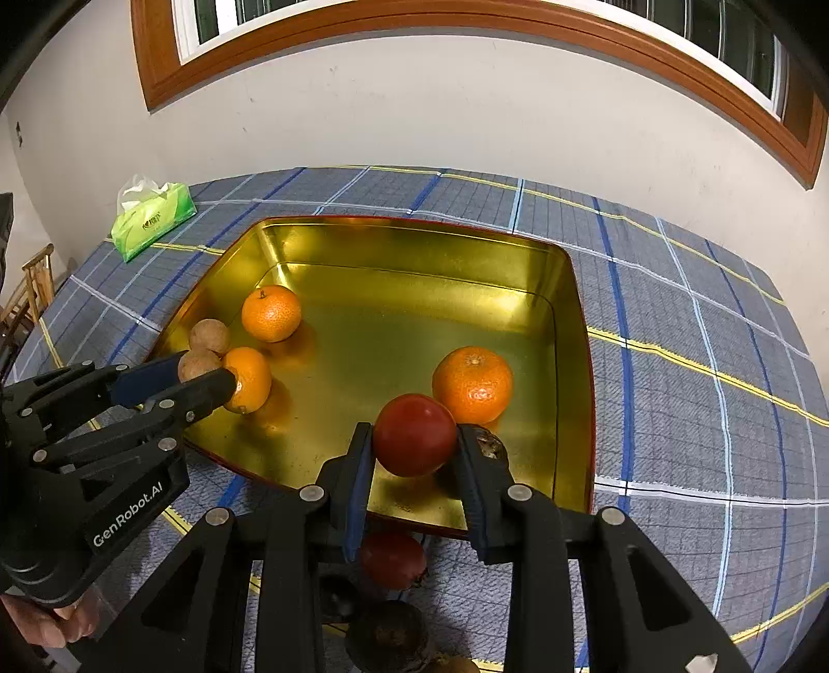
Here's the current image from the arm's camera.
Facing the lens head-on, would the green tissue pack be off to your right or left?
right
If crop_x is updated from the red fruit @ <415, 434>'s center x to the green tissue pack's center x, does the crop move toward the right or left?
left
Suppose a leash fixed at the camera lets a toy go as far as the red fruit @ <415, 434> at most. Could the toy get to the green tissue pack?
no
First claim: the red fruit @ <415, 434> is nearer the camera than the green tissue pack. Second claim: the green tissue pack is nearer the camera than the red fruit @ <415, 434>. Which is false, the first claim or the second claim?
the second claim
